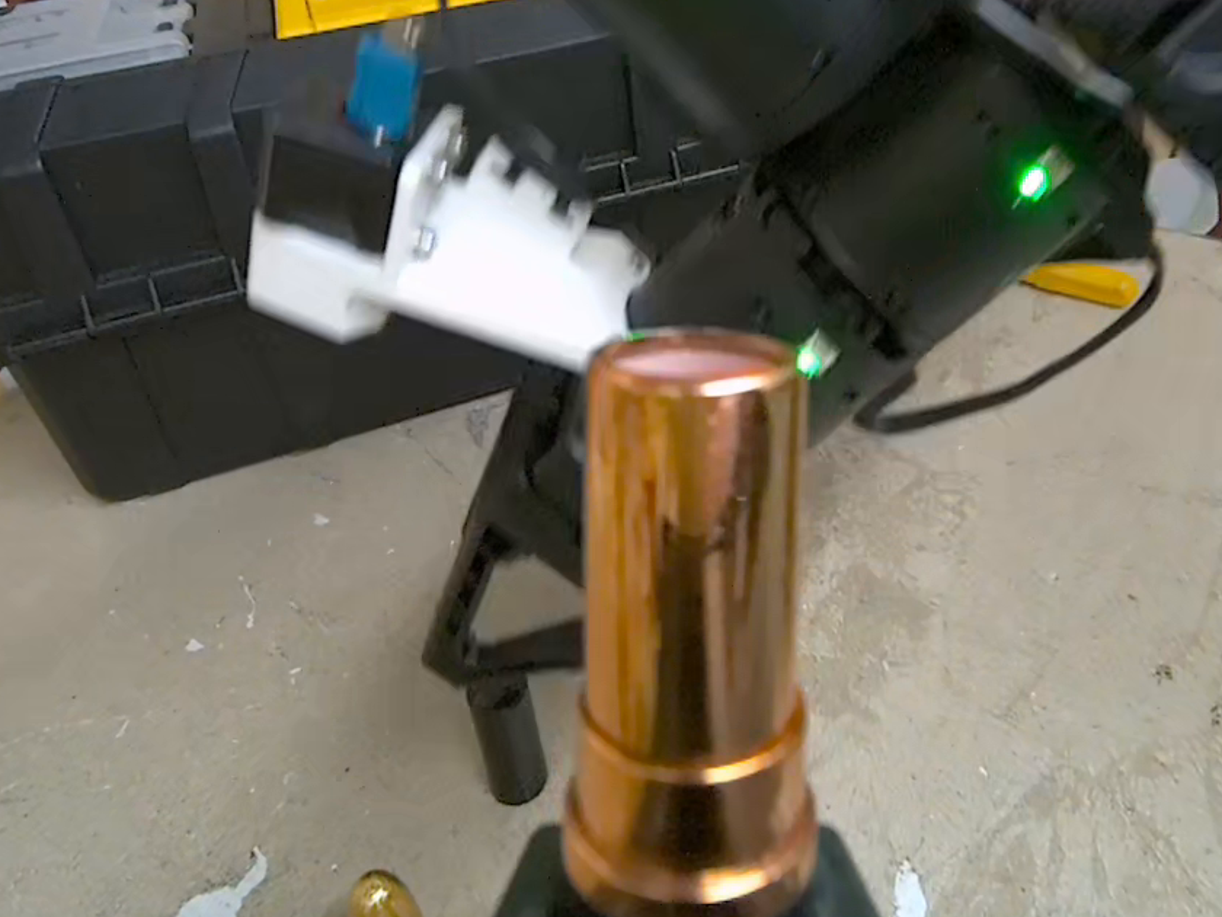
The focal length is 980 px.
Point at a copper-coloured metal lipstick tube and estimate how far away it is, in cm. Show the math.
Location: (688, 802)
Endpoints: (585, 635), (795, 635)
Apparent span = 795 - 585 = 210 px
Real span ≈ 1.5 cm
Depth = focal length · real span / apparent span = 980 · 1.5 / 210 = 7.0 cm
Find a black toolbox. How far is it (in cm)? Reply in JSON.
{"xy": [106, 93], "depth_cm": 39.0}
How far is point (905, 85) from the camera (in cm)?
19.5
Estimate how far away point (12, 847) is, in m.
0.333
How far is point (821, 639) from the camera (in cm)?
38.1
